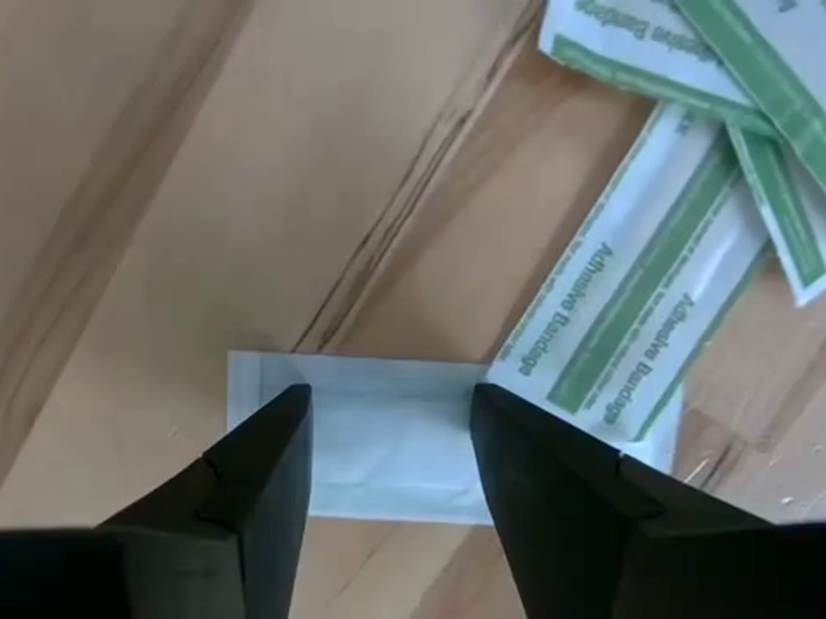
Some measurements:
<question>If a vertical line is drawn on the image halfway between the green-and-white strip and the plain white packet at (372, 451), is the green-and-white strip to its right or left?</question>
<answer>Right.</answer>
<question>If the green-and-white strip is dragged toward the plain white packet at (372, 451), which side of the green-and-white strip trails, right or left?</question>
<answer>Right.</answer>
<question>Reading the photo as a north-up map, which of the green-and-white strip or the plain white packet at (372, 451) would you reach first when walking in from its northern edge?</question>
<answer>The green-and-white strip.</answer>
